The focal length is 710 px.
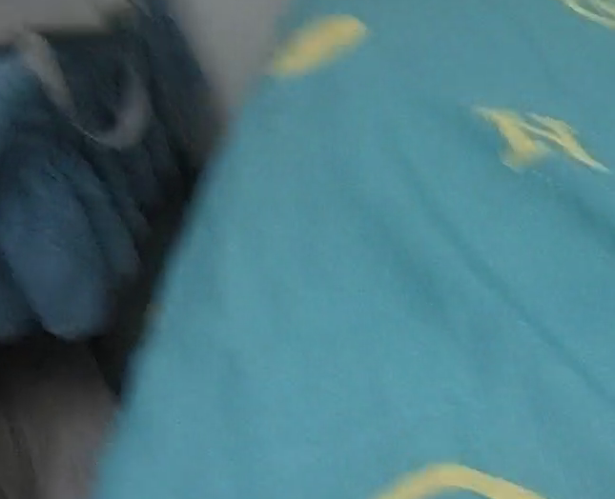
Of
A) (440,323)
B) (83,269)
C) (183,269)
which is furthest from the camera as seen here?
(83,269)

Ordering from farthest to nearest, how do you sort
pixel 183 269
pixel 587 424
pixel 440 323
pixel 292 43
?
pixel 292 43 → pixel 183 269 → pixel 440 323 → pixel 587 424

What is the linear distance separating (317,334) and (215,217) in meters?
0.085

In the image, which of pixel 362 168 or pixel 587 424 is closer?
pixel 587 424

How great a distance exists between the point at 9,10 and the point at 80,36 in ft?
0.193

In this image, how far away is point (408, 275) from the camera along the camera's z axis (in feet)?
0.635

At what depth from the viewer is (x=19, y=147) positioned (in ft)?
1.510

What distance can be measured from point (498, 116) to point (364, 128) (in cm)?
5.0

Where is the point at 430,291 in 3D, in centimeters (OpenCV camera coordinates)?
(3.2, 1.1, 18.7)

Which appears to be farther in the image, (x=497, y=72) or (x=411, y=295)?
(x=497, y=72)

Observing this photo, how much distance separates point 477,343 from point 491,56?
17.0 cm

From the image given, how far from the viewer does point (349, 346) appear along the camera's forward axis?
179 mm

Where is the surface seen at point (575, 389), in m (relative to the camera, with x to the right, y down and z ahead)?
(0.060, 0.030, 0.149)

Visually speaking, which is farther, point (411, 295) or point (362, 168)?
point (362, 168)

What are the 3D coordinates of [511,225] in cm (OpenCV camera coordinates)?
(5.8, -0.8, 19.9)

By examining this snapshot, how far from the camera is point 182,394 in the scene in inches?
7.29

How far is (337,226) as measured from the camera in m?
0.222

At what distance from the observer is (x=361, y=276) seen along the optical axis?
0.199 metres

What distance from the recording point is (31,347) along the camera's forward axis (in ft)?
2.745

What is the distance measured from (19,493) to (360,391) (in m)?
0.622

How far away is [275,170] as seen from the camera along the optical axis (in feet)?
0.866

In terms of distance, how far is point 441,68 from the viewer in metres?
0.294

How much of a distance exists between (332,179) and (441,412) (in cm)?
11.2
